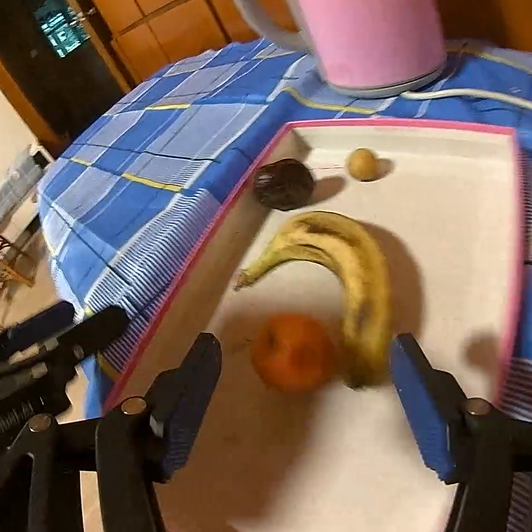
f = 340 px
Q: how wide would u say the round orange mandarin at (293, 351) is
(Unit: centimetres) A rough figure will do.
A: Looks like 4 cm.
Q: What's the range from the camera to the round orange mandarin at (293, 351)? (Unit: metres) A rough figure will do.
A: Roughly 0.15 m from the viewpoint.
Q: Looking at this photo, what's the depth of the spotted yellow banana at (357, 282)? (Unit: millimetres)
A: Roughly 168 mm.
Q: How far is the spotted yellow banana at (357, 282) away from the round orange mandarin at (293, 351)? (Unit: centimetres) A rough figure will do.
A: 5 cm or so.
